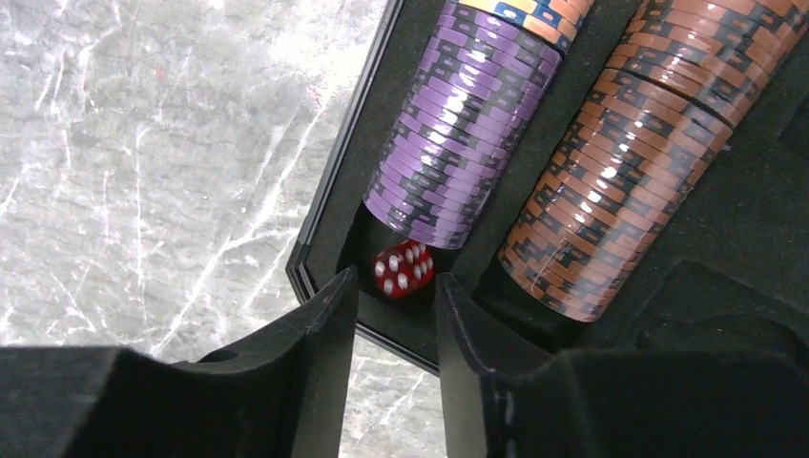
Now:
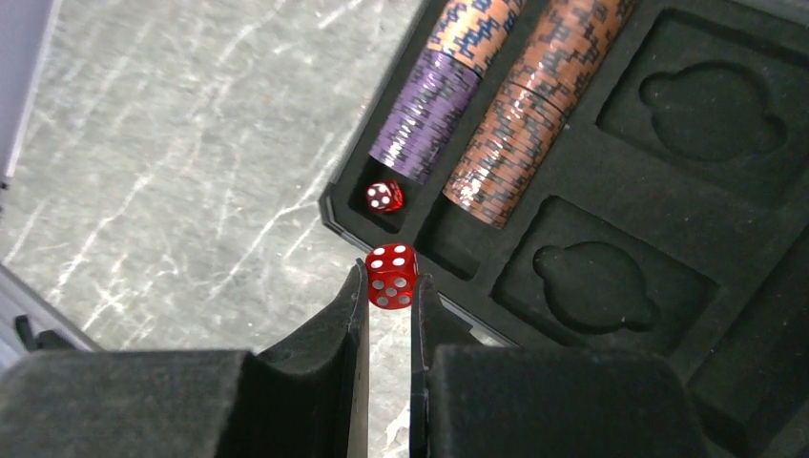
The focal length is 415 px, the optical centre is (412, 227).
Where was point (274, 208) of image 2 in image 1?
[213, 241]
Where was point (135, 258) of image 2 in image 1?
[27, 312]
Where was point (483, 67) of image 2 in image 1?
[571, 36]
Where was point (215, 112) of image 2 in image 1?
[78, 96]
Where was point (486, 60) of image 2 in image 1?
[577, 22]
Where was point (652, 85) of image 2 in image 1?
out of view
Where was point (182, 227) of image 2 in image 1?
[83, 271]
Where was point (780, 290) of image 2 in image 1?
out of view
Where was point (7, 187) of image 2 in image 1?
out of view
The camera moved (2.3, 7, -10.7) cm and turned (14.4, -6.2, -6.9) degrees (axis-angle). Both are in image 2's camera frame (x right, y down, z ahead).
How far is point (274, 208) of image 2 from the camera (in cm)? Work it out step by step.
Same point in image 1: (213, 241)
Lens distortion: small
With the camera's turn undone = (213, 241) rotated by (-14.4, 6.2, 6.9) degrees = (254, 324)
Disparity in y = 324 - 208 = 116 px
Pixels from centre = 324 - 227 = 97 px
Depth = (focal length * move down - pixels from centre * move ahead) / disparity = (415 * 7 - 97 * (-10.7)) / 116 = (2905 - (-1037.9)) / 116 = 3942.9 / 116 = 34.0 cm
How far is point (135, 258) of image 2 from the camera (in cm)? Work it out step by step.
Same point in image 1: (27, 312)
Lens distortion: small
With the camera's turn undone = (27, 312) rotated by (-14.4, 6.2, 6.9) degrees = (68, 370)
Disparity in y = 370 - 258 = 112 px
Pixels from centre = 370 - 227 = 143 px
Depth = (focal length * move down - pixels from centre * move ahead) / disparity = (415 * 7 - 143 * (-10.7)) / 112 = (2905 - (-1530.1)) / 112 = 4435.1 / 112 = 39.6 cm
